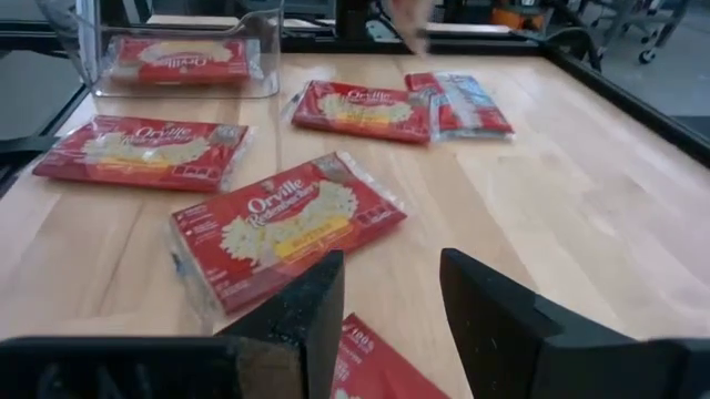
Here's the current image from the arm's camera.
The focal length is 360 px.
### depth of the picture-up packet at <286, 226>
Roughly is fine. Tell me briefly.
From the viewpoint of this photo, the picture-up packet at <286, 226> is 28 centimeters away.

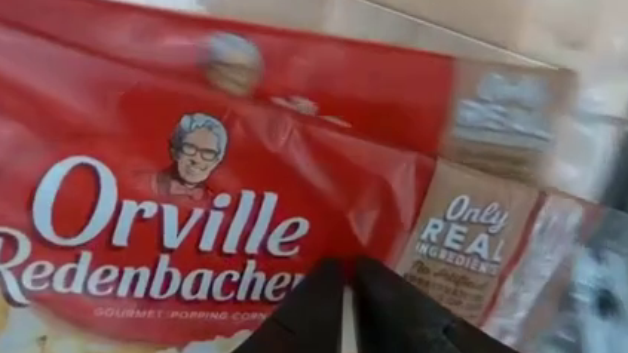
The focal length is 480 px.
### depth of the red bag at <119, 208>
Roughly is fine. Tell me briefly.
From the viewpoint of this photo, the red bag at <119, 208> is 10 centimeters away.

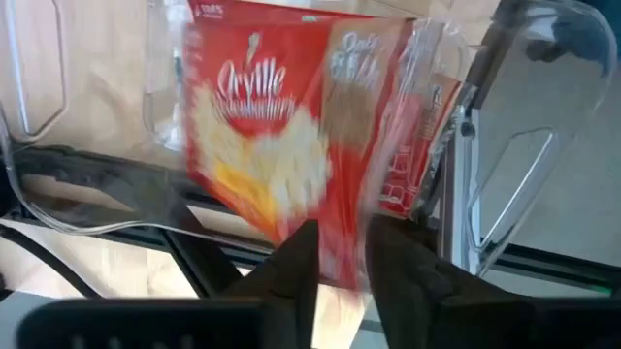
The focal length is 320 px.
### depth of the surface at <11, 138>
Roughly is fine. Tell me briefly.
From the viewpoint of this photo, the surface at <11, 138> is 26 centimeters away.

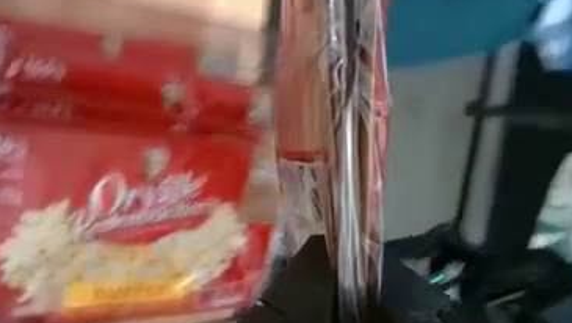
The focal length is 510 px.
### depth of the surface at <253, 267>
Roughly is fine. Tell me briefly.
From the viewpoint of this photo, the surface at <253, 267> is 31 centimeters away.

